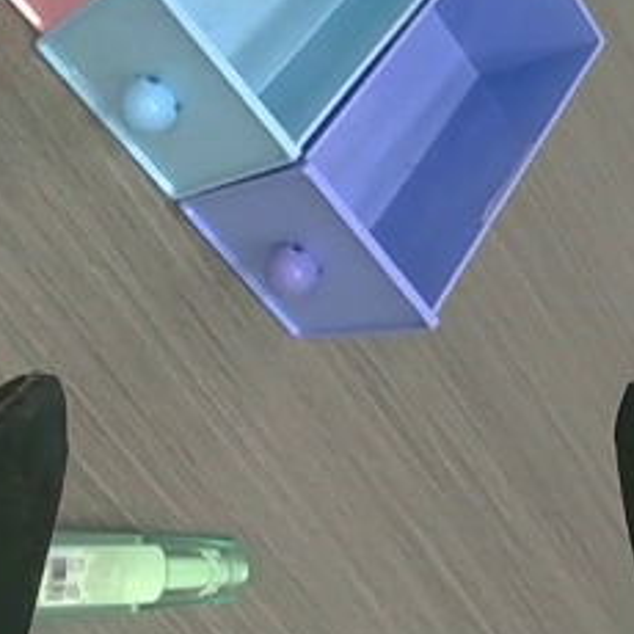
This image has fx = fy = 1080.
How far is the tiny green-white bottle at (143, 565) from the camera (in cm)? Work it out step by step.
True size ≈ 2.3 cm
Endpoints: (143, 536), (143, 607)
Apparent size = 607 − 536 = 71 px
Distance = focal length × true size / apparent size = 1080 × 2.3 / 71 = 35.0 cm
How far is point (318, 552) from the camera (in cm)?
41.5
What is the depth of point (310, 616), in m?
0.410
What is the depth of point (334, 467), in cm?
42.6
